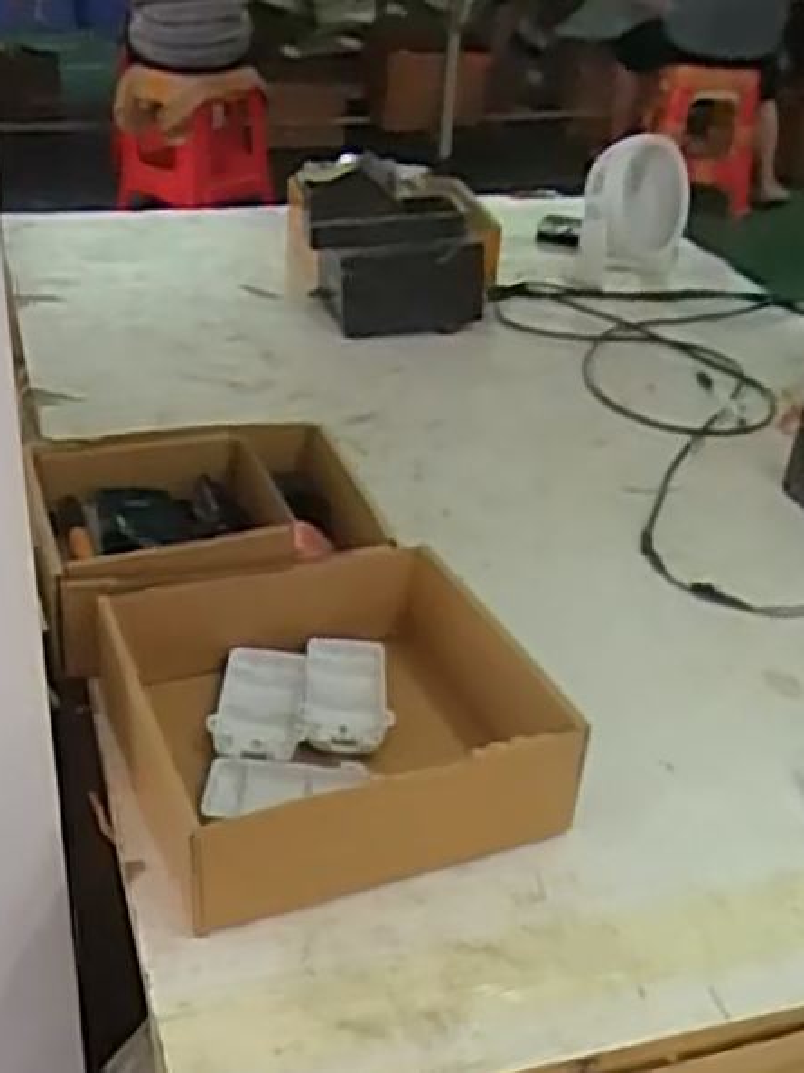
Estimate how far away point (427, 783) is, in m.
0.615
